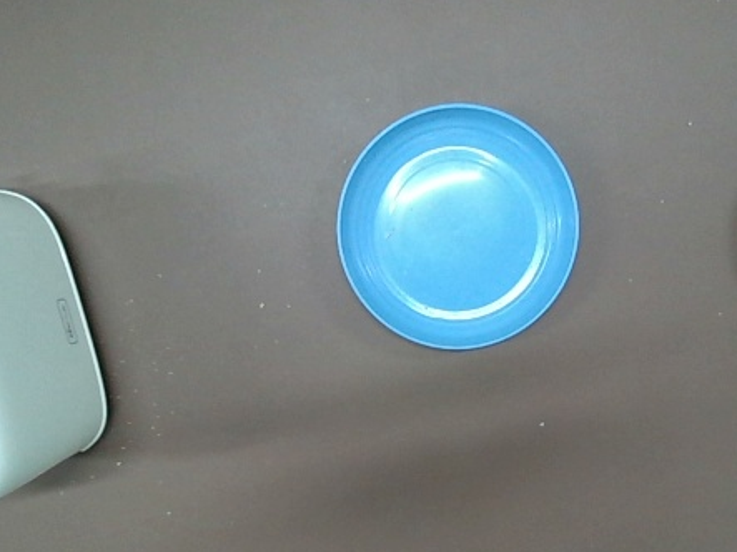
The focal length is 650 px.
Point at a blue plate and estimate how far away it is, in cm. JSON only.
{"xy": [458, 208], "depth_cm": 54.2}
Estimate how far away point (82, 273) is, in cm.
55.6
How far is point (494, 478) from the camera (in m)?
0.595
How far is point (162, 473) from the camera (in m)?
0.590
